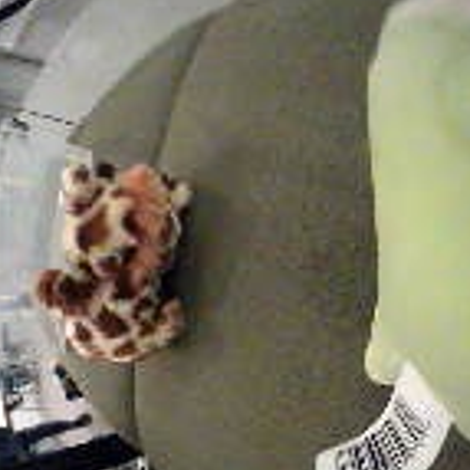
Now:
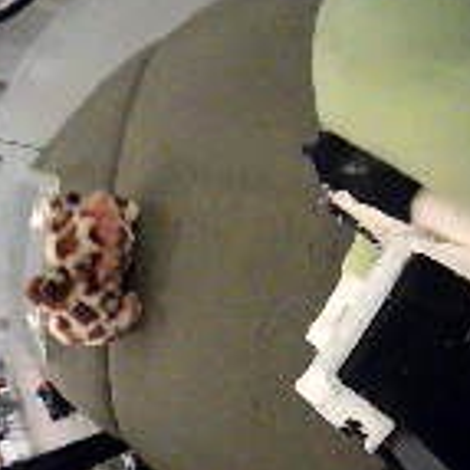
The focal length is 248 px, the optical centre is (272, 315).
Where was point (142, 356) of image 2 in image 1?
[180, 384]
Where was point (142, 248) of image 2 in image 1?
[192, 244]
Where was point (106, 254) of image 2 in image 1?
[144, 249]
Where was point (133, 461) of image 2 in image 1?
[147, 464]
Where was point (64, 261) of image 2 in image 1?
[87, 254]
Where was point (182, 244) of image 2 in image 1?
[249, 247]
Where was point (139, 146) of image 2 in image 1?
[192, 119]
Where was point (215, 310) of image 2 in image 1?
[291, 343]
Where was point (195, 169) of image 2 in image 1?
[272, 149]
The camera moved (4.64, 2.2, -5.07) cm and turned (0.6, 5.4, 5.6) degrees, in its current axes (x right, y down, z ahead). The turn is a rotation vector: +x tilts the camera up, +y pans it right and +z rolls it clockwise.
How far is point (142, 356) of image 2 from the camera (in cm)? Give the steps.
Same point in image 1: (180, 384)
Lens distortion: too large to triangulate
Depth ≈ 25.7 cm
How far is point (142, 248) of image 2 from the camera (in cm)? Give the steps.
Same point in image 1: (192, 244)
Lens distortion: too large to triangulate
Depth ≈ 24.2 cm
